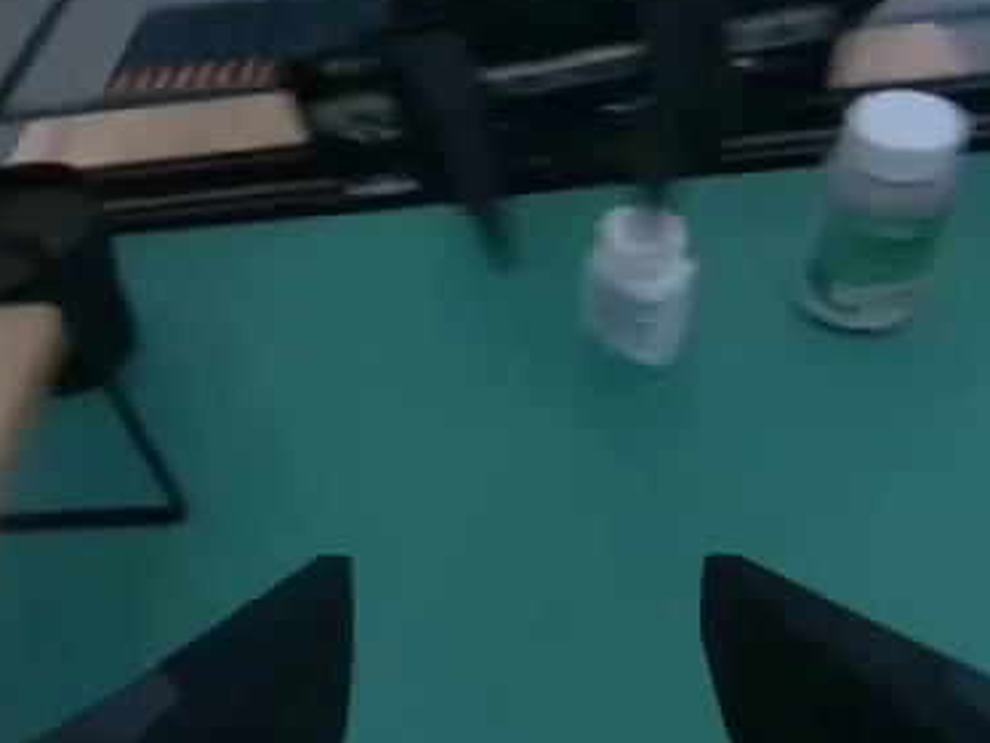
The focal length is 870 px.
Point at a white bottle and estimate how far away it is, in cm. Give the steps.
Position in the image: (637, 304)
Opposite edges: (587, 278), (690, 293)
Apparent span = sqrt((690 - 587)^2 + (293 - 278)^2) = 104 px
Actual span ≈ 5.3 cm
Depth = focal length * actual span / apparent span = 870 * 5.3 / 104 = 44.3 cm
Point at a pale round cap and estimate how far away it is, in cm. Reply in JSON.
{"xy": [908, 129], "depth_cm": 40.5}
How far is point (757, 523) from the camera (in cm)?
41.2
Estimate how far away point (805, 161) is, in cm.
58.6
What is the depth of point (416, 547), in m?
0.429
